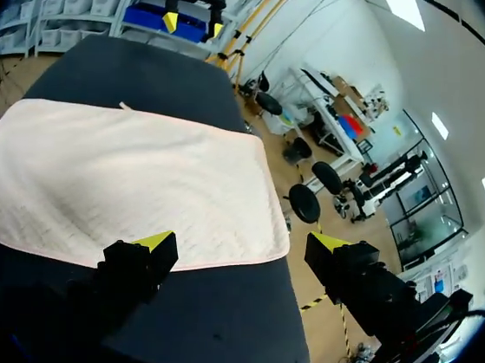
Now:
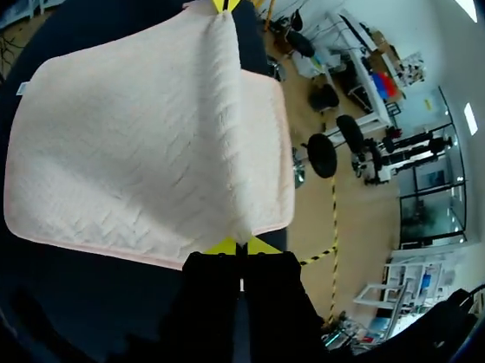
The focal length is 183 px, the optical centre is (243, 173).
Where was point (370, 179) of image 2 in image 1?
[355, 217]
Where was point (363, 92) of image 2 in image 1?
[333, 138]
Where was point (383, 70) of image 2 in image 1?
[347, 112]
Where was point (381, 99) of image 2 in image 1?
[350, 139]
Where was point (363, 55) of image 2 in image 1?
[327, 102]
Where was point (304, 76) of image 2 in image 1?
[276, 134]
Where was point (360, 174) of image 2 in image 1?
[345, 215]
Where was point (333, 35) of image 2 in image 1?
[297, 90]
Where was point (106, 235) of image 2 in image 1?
hidden
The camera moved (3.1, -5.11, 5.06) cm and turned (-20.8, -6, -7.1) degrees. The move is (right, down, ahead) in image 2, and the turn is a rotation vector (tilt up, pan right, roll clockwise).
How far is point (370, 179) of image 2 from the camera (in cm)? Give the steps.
In image 1: (355, 217)
Lens distortion: too large to triangulate
Estimated depth ≈ 212.7 cm
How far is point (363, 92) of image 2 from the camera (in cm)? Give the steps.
In image 1: (333, 138)
Lens distortion: too large to triangulate
Estimated depth ≈ 214.2 cm
